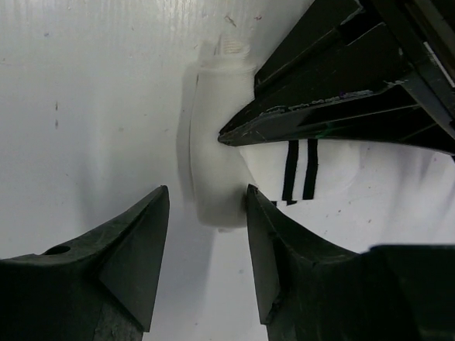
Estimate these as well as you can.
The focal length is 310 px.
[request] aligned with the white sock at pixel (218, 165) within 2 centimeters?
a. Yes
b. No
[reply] a
